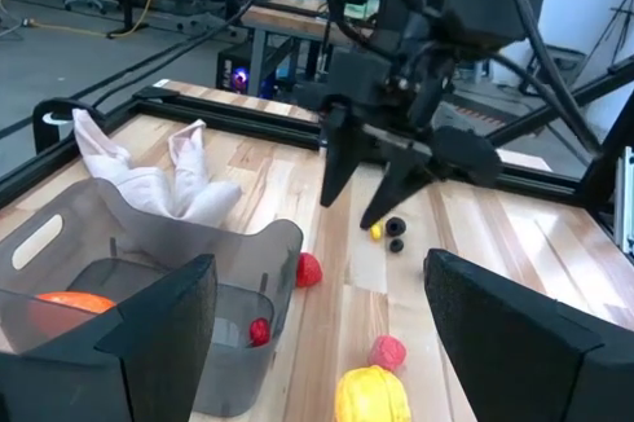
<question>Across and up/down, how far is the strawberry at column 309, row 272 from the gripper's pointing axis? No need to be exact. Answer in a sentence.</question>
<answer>It's 16 millimeters to the right and 148 millimeters down in the gripper's frame.</answer>
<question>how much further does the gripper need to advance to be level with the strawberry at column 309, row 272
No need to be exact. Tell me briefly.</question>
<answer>255 millimeters along the approach axis.</answer>
